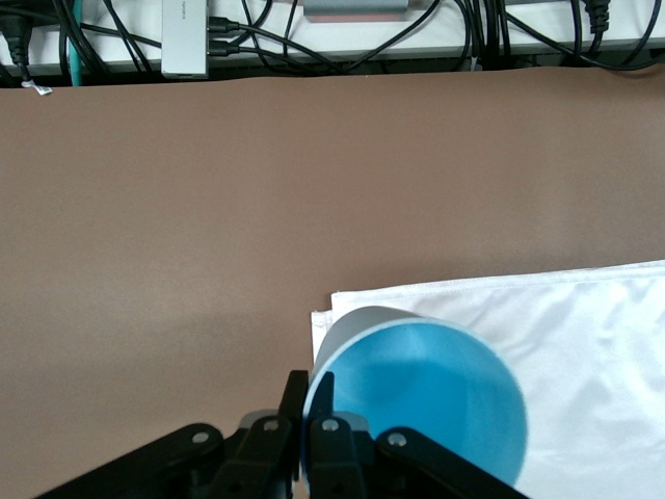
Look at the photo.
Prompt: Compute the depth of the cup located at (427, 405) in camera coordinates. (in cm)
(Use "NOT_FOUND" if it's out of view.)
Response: 19.0 centimeters

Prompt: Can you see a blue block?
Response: No

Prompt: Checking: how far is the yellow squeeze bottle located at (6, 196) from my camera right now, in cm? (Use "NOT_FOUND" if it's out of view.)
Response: NOT_FOUND

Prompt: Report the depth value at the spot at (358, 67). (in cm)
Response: 38.4 centimeters

